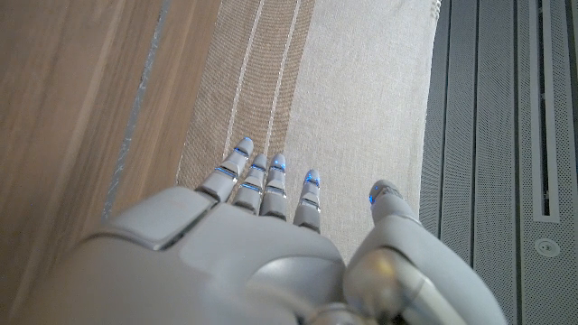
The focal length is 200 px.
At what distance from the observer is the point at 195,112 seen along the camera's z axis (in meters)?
0.532

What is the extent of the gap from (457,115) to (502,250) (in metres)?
0.731

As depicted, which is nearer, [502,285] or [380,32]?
[380,32]

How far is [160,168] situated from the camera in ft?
1.223

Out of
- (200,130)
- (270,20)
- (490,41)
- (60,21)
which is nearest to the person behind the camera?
(60,21)

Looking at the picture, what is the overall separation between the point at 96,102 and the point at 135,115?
0.230ft

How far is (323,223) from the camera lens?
2.078 ft

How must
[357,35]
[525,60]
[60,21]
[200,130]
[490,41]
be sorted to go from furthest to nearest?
[490,41] → [525,60] → [357,35] → [200,130] → [60,21]

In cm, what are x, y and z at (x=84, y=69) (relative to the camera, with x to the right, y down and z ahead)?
(-17.0, -7.6, 16.6)

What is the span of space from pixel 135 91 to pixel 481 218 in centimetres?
143.1

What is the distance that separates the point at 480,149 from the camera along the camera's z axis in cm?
111.9

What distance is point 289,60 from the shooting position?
633 millimetres

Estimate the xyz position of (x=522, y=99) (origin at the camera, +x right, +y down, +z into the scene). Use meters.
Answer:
(1.202, -0.338, 1.057)

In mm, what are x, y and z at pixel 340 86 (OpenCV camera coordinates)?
(161, -262, 685)

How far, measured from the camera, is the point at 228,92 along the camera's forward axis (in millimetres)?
565

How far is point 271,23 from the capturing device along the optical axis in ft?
2.045

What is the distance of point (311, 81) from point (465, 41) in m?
1.405

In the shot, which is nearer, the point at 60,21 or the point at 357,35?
the point at 60,21

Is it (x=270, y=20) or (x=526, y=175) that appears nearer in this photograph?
(x=270, y=20)

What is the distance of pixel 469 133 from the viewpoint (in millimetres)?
1180

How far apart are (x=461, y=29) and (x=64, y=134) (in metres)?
2.019

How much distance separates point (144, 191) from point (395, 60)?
0.877m

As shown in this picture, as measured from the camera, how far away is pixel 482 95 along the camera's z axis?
1189 mm
